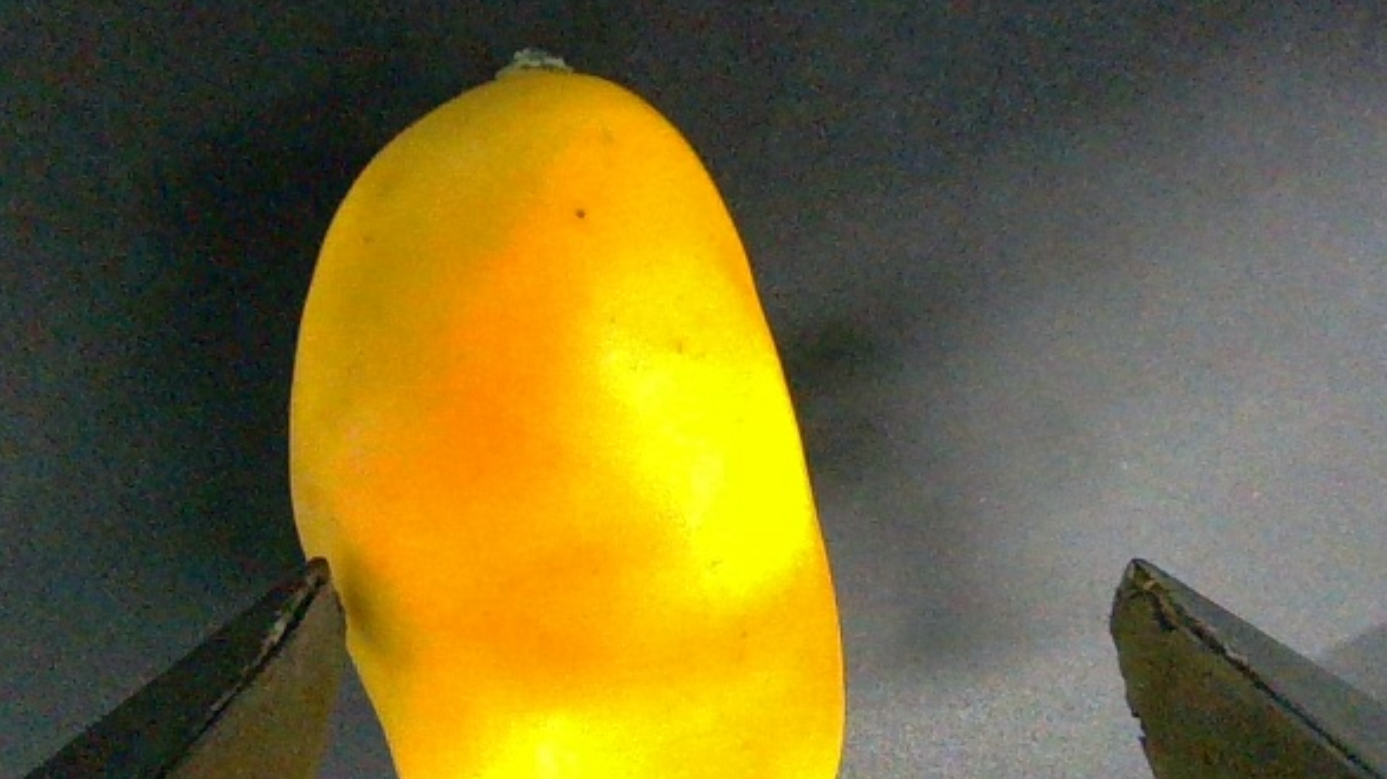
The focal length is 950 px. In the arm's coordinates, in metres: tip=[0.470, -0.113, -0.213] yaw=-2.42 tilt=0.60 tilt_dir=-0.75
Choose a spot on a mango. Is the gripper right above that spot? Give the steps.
Mango: pixel (571, 500)
Spot straight below the gripper: (703, 582)
Error right in the image ≈ -0.013 m
Error up in the image ≈ 0.009 m
Image right, in the arm's axes = (cos(yaw), sin(yaw)) = (cos(-2.42), sin(-2.42)) = (-0.751, -0.661)
Image up, in the arm's axes = (-sin(yaw), cos(yaw)) = (0.661, -0.751)
Move = error right × image right + error up × image up = -0.013 × (-0.751, -0.661) + 0.009 × (0.661, -0.751) = (0.016, 0.002) m
Target = tip + move = (0.470, -0.113) + (0.016, 0.002) = (0.486, -0.111) m
Length of the move = √(0.016² + 0.002²) = 0.016 m
Lined up (within 0.02 m)? 0.016 < 0.02, so yes
